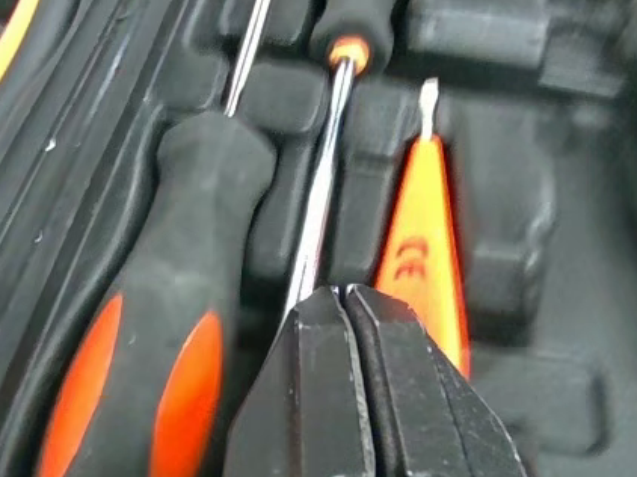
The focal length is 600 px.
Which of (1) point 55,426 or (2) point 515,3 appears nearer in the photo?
(1) point 55,426

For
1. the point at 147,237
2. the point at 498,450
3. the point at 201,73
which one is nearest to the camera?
the point at 498,450

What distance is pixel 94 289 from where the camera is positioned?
0.097m

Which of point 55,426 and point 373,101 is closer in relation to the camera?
point 55,426

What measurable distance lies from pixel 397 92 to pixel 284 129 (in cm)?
2.7

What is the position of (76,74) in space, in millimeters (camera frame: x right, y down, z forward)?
(-46, -31, 114)

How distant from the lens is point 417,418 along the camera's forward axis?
2.42 inches

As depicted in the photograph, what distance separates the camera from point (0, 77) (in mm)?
115

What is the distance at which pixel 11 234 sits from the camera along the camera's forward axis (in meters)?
0.095

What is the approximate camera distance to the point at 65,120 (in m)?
0.110

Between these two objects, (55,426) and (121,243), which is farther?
(121,243)

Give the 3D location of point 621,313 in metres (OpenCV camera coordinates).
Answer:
(0.064, 0.016, 0.127)

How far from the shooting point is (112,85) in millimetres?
117

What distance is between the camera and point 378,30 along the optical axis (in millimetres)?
146

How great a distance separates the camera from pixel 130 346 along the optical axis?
84 millimetres

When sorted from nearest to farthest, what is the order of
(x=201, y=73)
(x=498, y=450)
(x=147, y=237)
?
(x=498, y=450) < (x=147, y=237) < (x=201, y=73)

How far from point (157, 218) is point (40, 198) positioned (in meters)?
0.020

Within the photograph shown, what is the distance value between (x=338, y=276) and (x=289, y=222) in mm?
15

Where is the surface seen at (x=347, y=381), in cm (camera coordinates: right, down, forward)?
(0.3, 1.6, 6.5)

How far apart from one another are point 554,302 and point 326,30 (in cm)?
8.2

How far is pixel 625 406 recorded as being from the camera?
11.5cm
